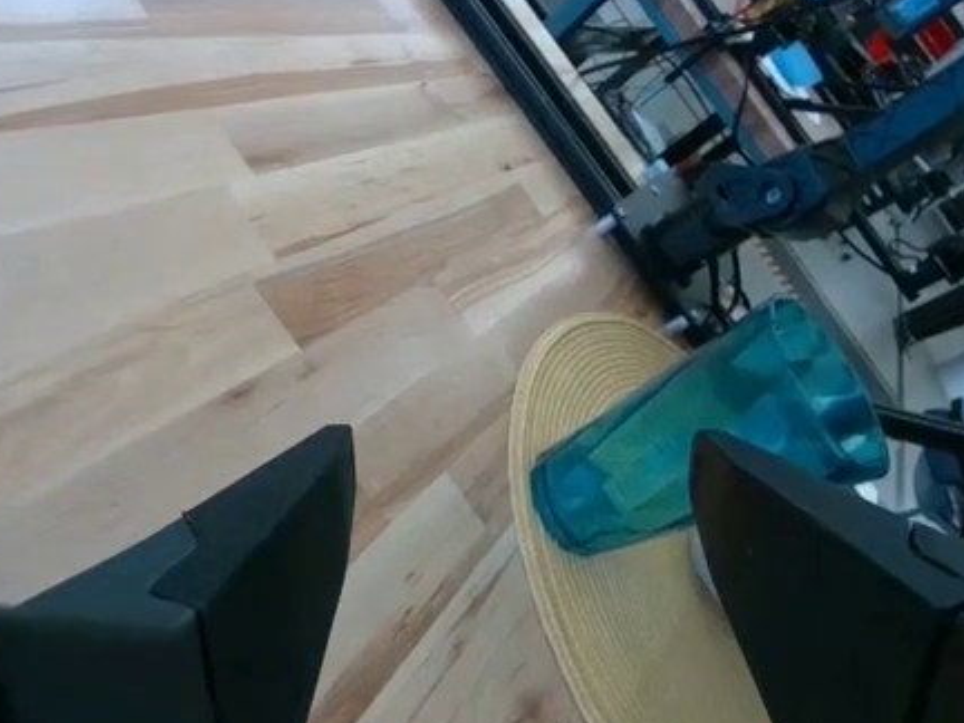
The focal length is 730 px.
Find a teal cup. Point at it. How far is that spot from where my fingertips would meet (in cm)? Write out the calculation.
Where the fingertips would meet: pixel (538, 466), depth ≈ 11.0 cm
Teal cup: pixel (766, 387), depth ≈ 30.5 cm
Forward = object depth - fingertip depth = 30.5 - 11.0 = 19.5 cm
Right of the fingertips ≈ 11.5 cm
Down from the fingertips ≈ 0.1 cm
Straight-line distance = √(forward² + right² + down²) = √(19.5² + 11.5² + 0.1²) = 22.6 cm
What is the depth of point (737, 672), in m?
0.454
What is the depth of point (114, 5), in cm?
37.3
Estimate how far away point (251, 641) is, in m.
0.066
